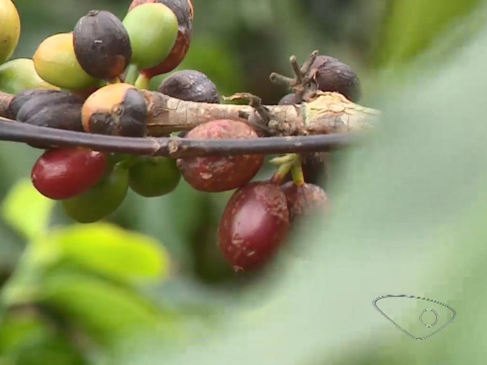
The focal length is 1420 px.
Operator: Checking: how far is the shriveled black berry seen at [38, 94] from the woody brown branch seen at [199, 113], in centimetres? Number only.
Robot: 2.7
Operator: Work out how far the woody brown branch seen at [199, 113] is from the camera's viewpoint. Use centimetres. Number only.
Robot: 23.6
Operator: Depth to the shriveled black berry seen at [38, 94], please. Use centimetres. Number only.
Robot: 23.6
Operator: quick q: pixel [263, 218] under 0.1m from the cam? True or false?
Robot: False
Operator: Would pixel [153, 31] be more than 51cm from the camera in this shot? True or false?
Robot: False
